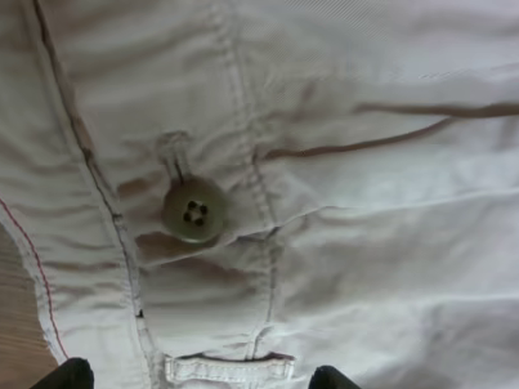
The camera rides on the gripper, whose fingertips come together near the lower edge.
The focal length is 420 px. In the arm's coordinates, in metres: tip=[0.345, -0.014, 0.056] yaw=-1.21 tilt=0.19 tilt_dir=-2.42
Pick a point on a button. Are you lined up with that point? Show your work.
Button: pixel (192, 210)
Spot straight below the gripper: (189, 222)
Gap right in the picture ≈ 0.001 m
Gap up in the picture ≈ 0.004 m
Picture right, in the arm's axes = (cos(yaw), sin(yaw)) = (cos(-1.21), sin(-1.21)) = (0.353, -0.936)
Picture up, in the arm's axes = (-sin(yaw), cos(yaw)) = (0.936, 0.353)
Move = gap right · picture right + gap up · picture up = 0.001 · (0.353, -0.936) + 0.004 · (0.936, 0.353) = (0.004, 0.000) m
Target = tip + move = (0.345, -0.014) + (0.004, 0.000) = (0.349, -0.014) m
Distance to move = √(0.004² + 0.000²) = 0.004 m
Lined up (within 0.02 m)? 0.004 < 0.02, so yes
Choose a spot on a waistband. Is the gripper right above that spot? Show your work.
Waistband: pixel (80, 193)
Spot straight below the gripper: (189, 222)
Gap right in the picture ≈ -0.035 m
Gap up in the picture ≈ 0.011 m
Picture right, in the arm's axes = (cos(yaw), sin(yaw)) = (cos(-1.21), sin(-1.21)) = (0.353, -0.936)
Picture up, in the arm's axes = (-sin(yaw), cos(yaw)) = (0.936, 0.353)
Move = gap right · picture right + gap up · picture up = -0.035 · (0.353, -0.936) + 0.011 · (0.936, 0.353) = (-0.002, 0.037) m
Target = tip + move = (0.345, -0.014) + (-0.002, 0.037) = (0.343, 0.023) m
Distance to move = √((-0.002)² + 0.037²) = 0.037 m
Lined up (within 0.02 m)? 0.037 ≥ 0.02, so no
